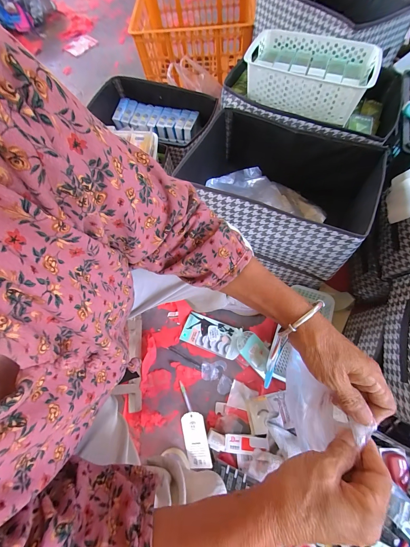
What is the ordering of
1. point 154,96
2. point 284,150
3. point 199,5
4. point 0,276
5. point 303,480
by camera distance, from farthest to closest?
point 199,5 > point 154,96 > point 284,150 > point 303,480 > point 0,276

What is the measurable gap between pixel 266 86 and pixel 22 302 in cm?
69.1

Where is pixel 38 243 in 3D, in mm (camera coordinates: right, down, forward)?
(-113, -21, 172)

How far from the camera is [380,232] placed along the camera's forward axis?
649 millimetres

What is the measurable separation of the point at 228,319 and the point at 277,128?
546mm

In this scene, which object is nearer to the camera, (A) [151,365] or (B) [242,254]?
(B) [242,254]

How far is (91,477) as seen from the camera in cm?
27.0

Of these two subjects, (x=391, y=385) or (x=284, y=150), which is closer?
(x=391, y=385)

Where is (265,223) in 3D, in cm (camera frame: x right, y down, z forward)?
(13.3, -10.9, 52.6)

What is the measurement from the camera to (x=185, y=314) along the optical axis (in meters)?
0.777

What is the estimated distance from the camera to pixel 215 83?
3.273ft

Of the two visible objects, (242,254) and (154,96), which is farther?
(154,96)

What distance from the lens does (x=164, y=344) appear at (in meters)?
0.754

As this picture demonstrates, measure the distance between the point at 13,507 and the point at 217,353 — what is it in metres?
0.567

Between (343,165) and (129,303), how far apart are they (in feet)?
2.108

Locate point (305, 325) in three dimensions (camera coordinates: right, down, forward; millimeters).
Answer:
(104, 53, 247)

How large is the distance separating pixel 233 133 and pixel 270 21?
0.541m

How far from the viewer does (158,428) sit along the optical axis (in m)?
0.683

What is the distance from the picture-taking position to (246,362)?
0.714m

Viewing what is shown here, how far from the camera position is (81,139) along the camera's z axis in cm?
16.9

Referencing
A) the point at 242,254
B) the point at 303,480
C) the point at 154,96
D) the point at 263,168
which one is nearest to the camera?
the point at 303,480

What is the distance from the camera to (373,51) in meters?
0.593

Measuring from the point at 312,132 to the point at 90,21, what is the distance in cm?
176.1
